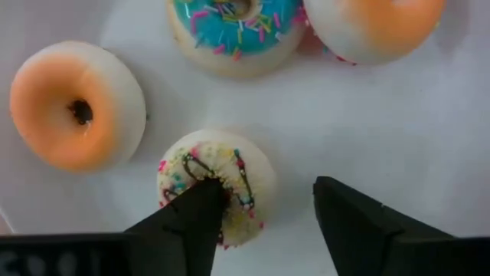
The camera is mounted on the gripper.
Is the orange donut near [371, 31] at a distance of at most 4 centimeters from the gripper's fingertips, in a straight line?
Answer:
Nope
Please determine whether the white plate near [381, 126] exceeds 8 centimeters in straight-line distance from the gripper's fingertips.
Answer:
Nope
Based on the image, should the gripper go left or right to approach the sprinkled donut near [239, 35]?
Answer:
left
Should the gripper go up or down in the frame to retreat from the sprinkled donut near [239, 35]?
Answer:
down
